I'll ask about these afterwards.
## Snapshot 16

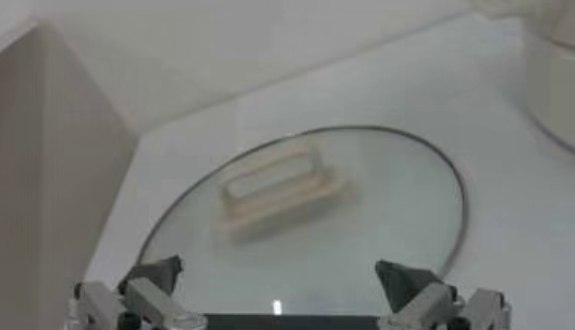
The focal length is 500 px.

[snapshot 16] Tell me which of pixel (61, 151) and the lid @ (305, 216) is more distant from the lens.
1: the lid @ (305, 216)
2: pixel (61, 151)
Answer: 2
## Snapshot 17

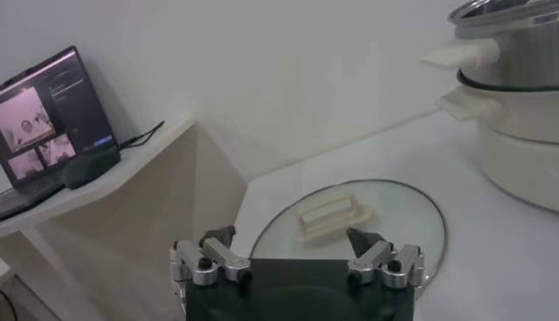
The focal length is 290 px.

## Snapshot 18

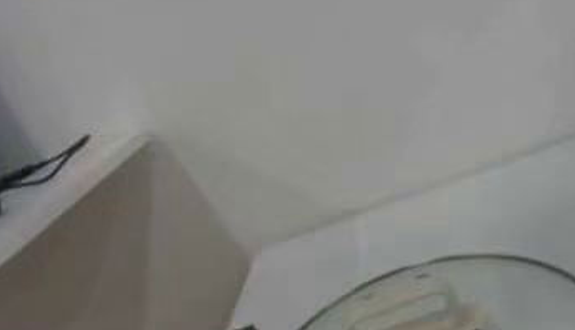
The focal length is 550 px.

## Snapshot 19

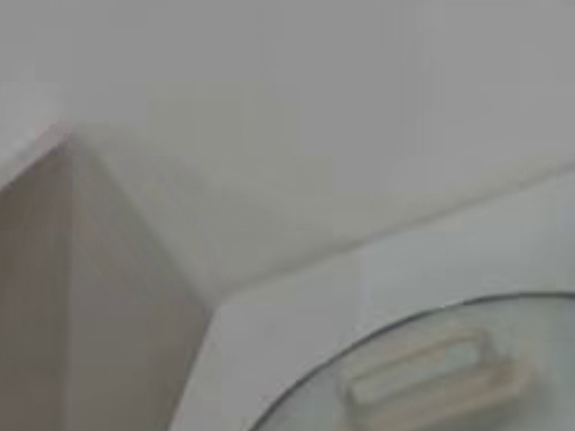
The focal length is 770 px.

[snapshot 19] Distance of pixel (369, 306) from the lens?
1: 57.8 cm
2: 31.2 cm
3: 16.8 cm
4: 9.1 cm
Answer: 1
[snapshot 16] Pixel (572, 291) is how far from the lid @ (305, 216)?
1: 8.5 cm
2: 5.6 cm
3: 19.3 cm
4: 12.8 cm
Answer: 3
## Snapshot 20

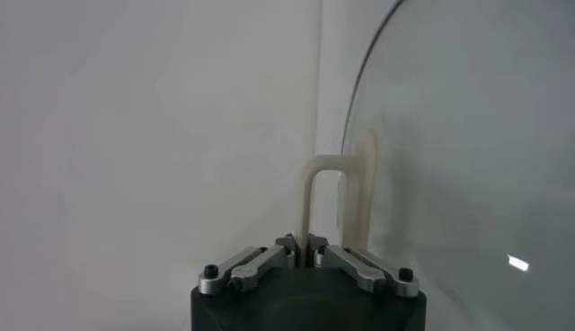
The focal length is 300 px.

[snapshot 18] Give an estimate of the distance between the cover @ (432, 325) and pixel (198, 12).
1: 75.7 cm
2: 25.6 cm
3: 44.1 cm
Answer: 3
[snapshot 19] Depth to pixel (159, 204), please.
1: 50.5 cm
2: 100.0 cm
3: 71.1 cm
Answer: 3
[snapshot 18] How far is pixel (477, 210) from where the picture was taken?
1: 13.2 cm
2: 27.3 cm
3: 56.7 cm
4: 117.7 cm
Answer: 3
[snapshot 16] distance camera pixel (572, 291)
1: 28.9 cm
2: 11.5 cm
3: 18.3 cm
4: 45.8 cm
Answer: 1
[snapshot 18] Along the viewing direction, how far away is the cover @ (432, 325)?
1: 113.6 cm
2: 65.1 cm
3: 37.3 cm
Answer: 3
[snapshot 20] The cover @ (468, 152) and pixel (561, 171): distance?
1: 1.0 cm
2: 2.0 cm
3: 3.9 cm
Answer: 3
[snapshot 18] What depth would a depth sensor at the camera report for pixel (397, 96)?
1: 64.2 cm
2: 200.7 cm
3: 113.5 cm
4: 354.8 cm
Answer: 1
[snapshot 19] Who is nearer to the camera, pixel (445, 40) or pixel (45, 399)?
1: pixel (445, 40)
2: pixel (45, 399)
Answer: 1
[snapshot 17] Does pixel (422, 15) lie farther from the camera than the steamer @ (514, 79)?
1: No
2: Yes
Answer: 2
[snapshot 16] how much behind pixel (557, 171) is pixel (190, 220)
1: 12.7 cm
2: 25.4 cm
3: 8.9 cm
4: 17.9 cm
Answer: 3
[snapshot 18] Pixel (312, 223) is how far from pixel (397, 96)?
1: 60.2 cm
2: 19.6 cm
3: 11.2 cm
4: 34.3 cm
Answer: 2
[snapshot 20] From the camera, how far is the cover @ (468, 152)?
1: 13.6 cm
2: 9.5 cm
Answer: 1
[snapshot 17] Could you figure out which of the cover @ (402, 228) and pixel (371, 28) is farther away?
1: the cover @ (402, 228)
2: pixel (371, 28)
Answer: 2
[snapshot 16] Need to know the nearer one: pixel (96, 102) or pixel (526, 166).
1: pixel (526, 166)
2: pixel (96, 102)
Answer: 1
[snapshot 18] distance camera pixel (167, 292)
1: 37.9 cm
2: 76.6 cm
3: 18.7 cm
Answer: 2
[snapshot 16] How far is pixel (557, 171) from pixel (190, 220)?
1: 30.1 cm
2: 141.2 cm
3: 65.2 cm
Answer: 1
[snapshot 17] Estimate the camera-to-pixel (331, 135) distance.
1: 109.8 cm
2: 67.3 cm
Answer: 2
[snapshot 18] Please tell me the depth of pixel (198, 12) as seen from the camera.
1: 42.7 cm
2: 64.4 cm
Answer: 2
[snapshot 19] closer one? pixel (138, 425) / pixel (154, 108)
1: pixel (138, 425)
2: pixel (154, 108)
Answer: 2
